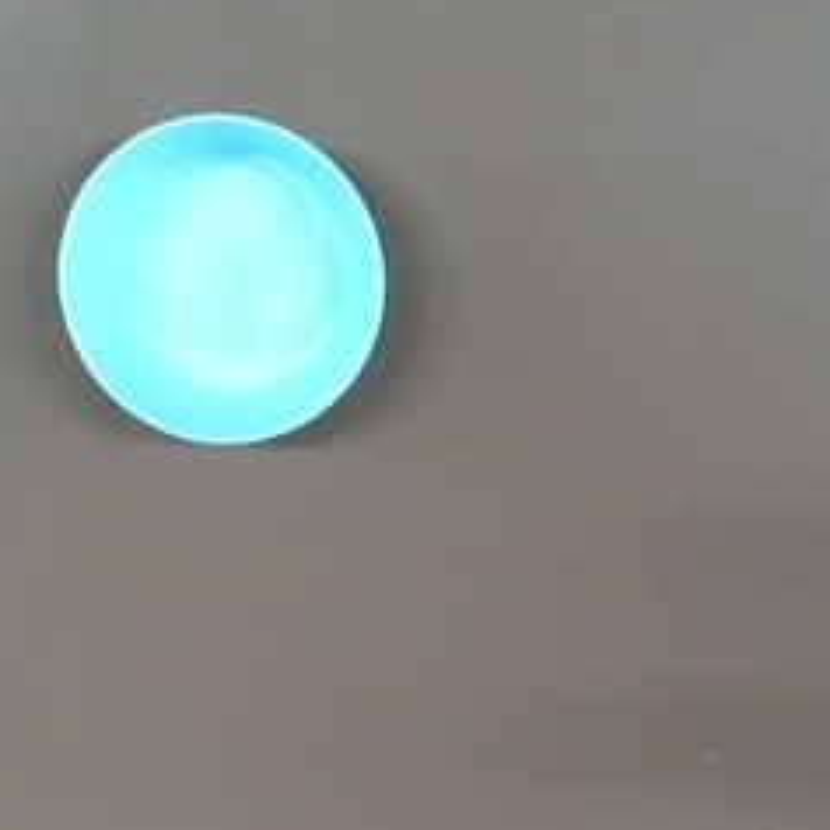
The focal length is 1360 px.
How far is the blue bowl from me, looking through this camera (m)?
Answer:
0.535
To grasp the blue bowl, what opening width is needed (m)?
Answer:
0.119
